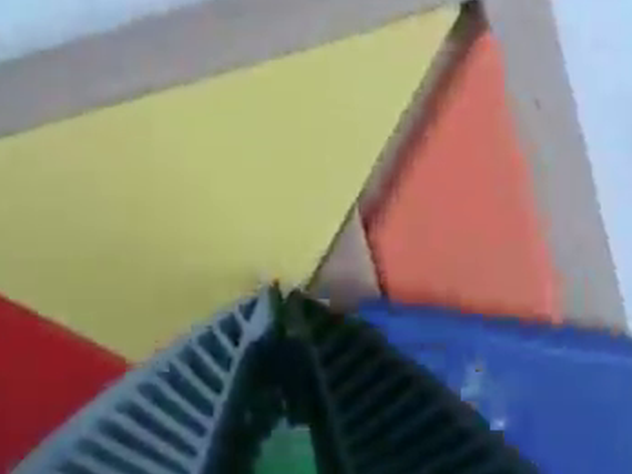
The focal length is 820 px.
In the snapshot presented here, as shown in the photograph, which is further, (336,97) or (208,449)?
(336,97)

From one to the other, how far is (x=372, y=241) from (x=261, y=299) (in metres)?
0.018

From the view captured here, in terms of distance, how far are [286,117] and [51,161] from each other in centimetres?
3.4

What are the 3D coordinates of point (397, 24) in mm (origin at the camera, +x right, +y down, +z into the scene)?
(12, -30, 115)

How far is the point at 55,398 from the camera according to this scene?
0.407 feet

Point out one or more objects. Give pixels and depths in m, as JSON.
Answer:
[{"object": "yellow triangle", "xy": [150, 188], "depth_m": 0.118}, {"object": "square wooden tray", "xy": [186, 31], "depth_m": 0.115}]

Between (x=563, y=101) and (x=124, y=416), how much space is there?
7.4 cm

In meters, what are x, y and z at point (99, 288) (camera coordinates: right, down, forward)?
(-0.031, 0.007, 0.121)

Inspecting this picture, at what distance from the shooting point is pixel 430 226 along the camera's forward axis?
120 mm

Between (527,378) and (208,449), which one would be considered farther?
(527,378)

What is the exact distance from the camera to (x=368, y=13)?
115 millimetres

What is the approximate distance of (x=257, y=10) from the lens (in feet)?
0.377

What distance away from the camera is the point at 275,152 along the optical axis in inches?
4.63

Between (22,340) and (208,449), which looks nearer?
(208,449)

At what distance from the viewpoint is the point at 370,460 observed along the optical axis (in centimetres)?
9.4

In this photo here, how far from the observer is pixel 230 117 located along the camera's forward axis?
0.383 ft

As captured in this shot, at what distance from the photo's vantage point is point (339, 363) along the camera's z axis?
0.108 metres
